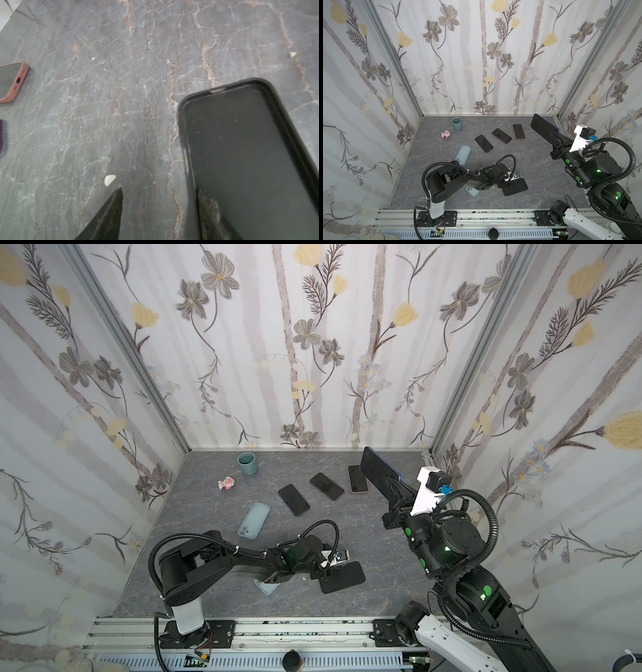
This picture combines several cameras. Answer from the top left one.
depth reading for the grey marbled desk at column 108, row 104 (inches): 6.3
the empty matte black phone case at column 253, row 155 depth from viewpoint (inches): 3.9
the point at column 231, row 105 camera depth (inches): 4.5
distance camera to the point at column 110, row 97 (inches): 6.4
